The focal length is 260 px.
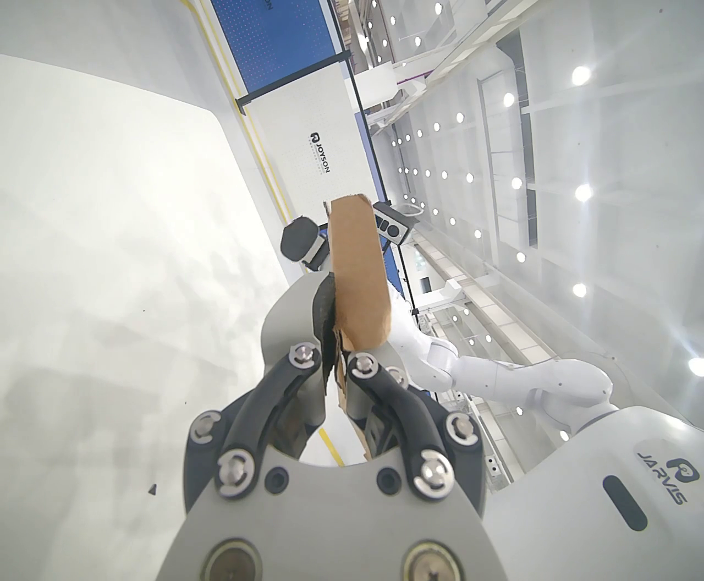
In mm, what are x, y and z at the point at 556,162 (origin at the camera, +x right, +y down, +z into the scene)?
(3487, -2103, 3929)

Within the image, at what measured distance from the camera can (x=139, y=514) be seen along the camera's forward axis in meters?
0.18

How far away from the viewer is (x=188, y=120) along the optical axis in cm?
40.6

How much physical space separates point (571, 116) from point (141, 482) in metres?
5.50

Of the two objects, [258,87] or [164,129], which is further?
[258,87]

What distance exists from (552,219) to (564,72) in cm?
213.9

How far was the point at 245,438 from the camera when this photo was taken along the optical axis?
6.5cm

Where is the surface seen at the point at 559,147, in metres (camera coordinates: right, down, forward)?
(3.443, -2.286, 3.817)

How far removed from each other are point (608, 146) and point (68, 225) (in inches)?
204.15

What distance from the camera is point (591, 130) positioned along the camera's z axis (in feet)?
10.74

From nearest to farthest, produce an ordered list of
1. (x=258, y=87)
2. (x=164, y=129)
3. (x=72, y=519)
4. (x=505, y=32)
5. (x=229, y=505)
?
(x=229, y=505), (x=72, y=519), (x=164, y=129), (x=258, y=87), (x=505, y=32)

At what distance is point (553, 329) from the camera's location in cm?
490.8

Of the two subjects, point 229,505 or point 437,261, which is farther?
point 437,261

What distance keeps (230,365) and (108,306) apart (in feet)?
0.56

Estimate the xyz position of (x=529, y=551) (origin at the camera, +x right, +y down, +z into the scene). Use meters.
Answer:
(0.261, 0.345, 0.318)

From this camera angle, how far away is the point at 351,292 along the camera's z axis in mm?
123

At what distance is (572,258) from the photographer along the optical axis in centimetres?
420.8

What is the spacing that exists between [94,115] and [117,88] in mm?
68

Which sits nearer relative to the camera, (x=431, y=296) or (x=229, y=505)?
(x=229, y=505)

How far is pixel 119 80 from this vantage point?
1060 mm

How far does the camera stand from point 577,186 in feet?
12.27

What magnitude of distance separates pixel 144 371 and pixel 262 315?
263 mm

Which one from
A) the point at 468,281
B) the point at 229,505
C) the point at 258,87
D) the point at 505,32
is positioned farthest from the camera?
the point at 468,281
